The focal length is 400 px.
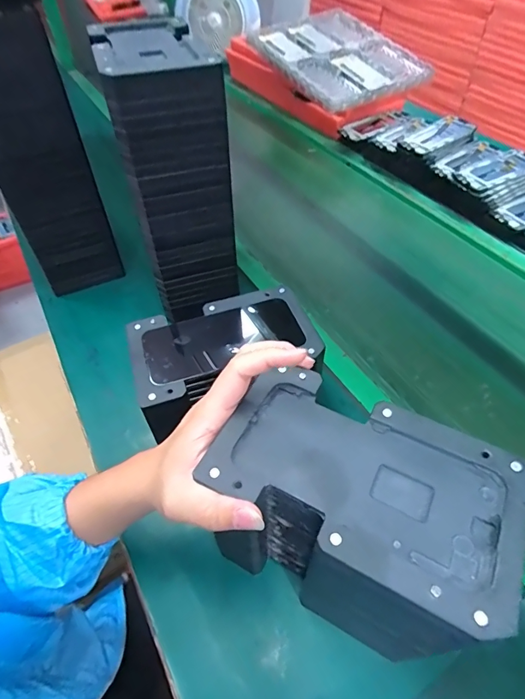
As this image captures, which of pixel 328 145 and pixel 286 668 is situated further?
pixel 328 145

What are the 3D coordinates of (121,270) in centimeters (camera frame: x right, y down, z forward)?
(-23.2, -13.1, 66.5)

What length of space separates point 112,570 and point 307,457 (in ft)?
1.784

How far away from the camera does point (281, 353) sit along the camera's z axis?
265 millimetres

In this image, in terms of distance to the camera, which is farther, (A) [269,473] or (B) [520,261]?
(B) [520,261]

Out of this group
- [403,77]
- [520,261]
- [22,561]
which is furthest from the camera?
[403,77]

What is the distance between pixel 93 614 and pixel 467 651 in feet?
1.447

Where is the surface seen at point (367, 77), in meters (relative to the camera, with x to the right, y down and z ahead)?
(0.252, -0.653, 0.970)

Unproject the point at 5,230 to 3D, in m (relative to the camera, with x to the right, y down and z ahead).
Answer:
(-1.060, -0.491, 1.667)

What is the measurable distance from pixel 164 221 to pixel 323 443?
32.8 centimetres

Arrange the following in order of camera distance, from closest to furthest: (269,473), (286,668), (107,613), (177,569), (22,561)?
(269,473) < (22,561) < (286,668) < (177,569) < (107,613)

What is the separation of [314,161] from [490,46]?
4.495 ft

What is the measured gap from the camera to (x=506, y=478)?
0.249 m

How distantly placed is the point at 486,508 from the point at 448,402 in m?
0.309

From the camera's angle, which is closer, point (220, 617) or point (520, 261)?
point (220, 617)

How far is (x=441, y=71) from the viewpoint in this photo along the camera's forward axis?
186.4 cm

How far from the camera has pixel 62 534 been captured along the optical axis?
310mm

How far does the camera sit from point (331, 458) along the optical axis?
0.873 feet

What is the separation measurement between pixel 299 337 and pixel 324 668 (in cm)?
29.3

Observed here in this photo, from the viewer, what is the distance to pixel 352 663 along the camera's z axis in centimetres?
34.6

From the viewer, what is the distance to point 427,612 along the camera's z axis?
0.680ft

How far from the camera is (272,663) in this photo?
34.4cm

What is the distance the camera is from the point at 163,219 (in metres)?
0.469
